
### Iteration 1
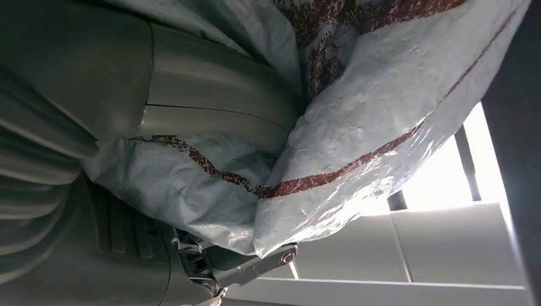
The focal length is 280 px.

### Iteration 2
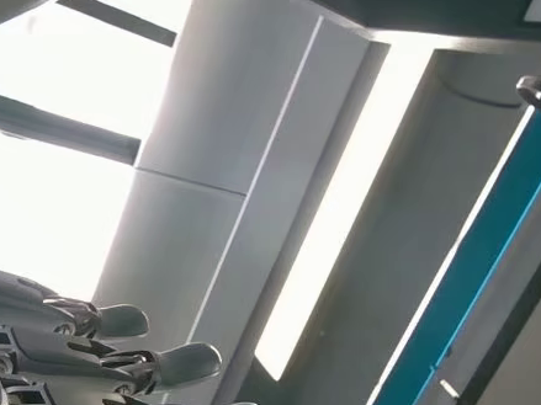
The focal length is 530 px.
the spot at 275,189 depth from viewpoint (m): 2.2
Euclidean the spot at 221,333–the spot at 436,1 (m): 2.1
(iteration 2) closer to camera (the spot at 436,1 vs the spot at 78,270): spot at 436,1
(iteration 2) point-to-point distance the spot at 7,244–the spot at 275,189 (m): 1.1
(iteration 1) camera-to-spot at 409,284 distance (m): 1.7
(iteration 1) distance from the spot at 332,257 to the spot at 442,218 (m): 0.8
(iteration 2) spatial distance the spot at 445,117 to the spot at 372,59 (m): 0.4
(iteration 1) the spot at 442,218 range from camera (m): 1.6
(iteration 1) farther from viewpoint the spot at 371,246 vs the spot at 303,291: spot at 303,291
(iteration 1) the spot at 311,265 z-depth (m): 2.1
